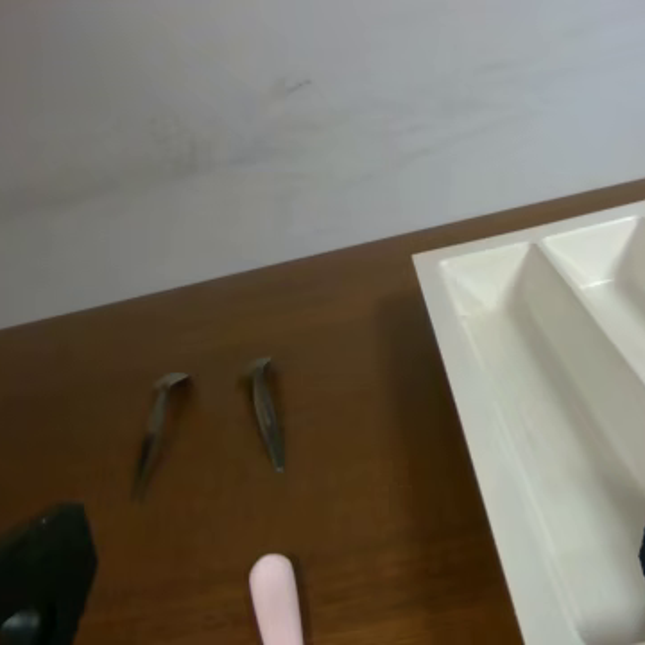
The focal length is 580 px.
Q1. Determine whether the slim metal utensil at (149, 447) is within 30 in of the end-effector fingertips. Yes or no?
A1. Yes

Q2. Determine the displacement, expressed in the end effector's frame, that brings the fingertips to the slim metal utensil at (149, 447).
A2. Left by 6.1 in, down by 7.2 in, forward by 10.0 in

